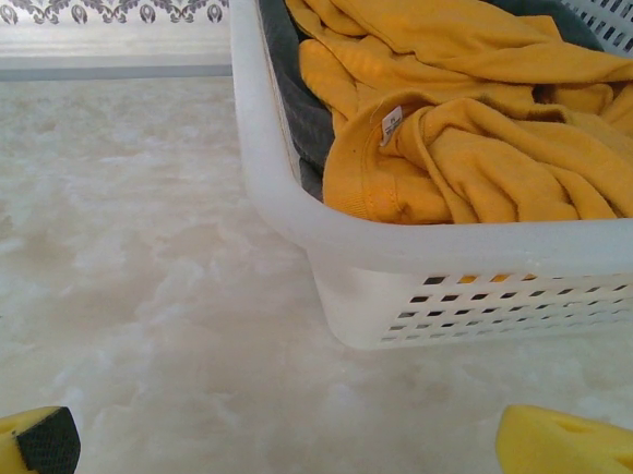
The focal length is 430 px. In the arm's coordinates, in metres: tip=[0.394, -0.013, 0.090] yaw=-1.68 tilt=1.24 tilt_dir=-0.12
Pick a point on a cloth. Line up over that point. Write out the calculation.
Cloth: pixel (515, 131)
Going straight down, the gripper lands: below the image
Error right in the image ≈ 0.092 m
Error up in the image ≈ 0.117 m
Image right, in the arm's axes = (cos(yaw), sin(yaw)) = (cos(-1.68), sin(-1.68)) = (-0.109, -0.994)
Image up, in the arm's axes = (-sin(yaw), cos(yaw)) = (0.994, -0.109)
Move = error right × image right + error up × image up = 0.092 × (-0.109, -0.994) + 0.117 × (0.994, -0.109) = (0.106, -0.104) m
New position = tip + move = (0.394, -0.013) + (0.106, -0.104) = (0.500, -0.117) m
Distance to move = √(0.106² + (-0.104)²) = 0.148 m
Lined up already (within 0.02 m)? 0.148 ≥ 0.02, so no
